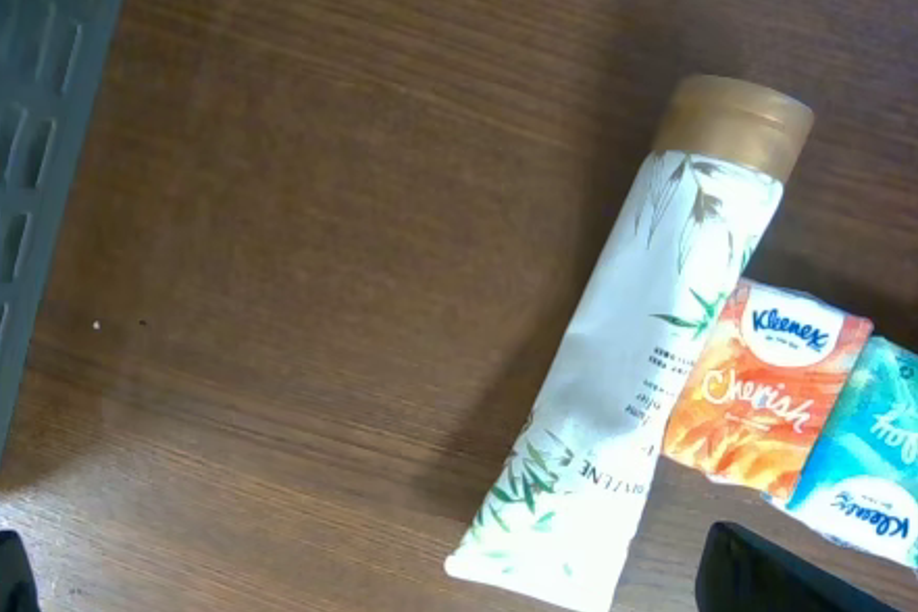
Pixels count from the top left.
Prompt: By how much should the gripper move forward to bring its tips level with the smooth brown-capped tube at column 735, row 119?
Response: 16.8 cm

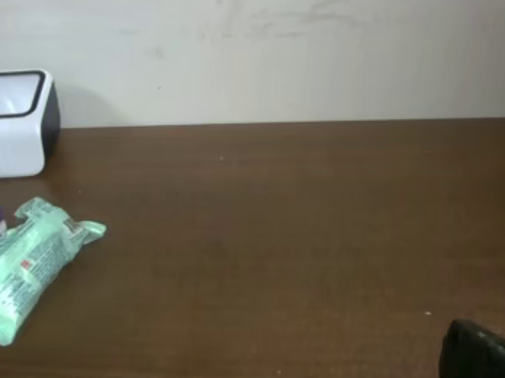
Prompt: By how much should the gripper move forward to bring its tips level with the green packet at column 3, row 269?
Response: 19.1 cm

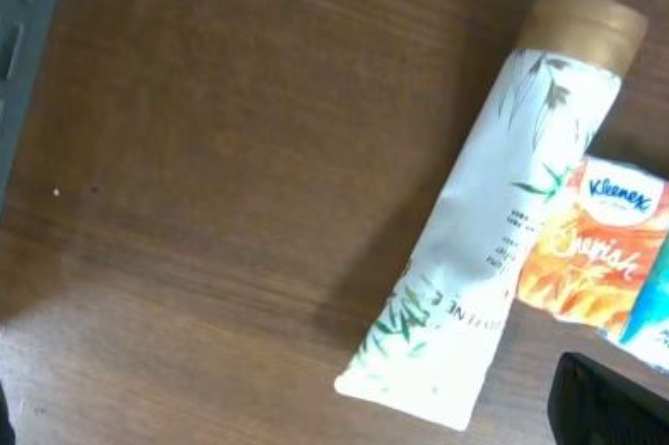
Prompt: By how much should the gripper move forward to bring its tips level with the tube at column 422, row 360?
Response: 13.0 cm

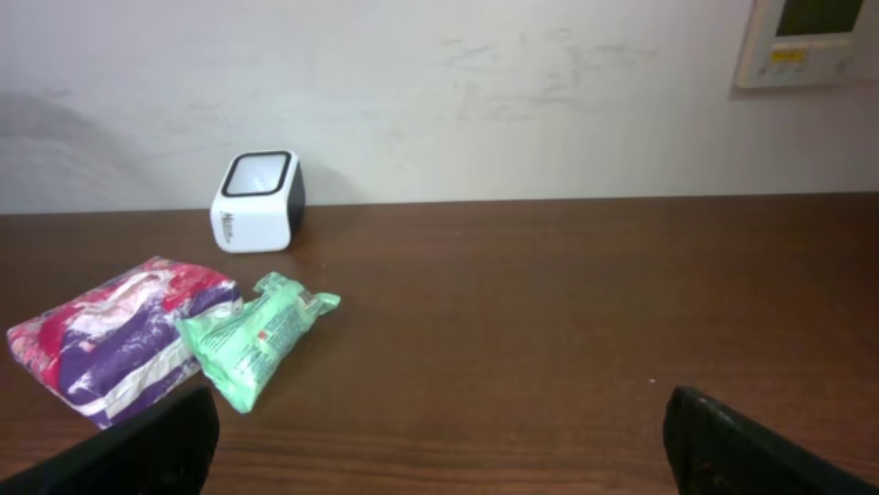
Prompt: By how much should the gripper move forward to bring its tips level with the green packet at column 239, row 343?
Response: 19.0 cm

